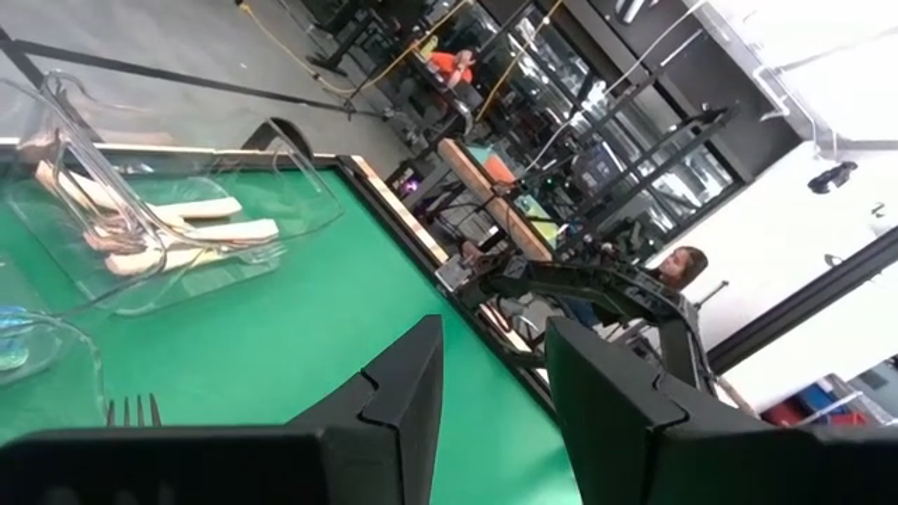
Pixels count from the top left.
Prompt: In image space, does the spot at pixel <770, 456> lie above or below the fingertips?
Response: below

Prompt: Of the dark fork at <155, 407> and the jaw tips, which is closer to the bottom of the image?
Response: the dark fork at <155, 407>

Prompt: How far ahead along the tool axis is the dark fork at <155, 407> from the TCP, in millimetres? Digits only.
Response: 170

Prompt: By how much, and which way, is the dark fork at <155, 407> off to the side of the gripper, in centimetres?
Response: left 23

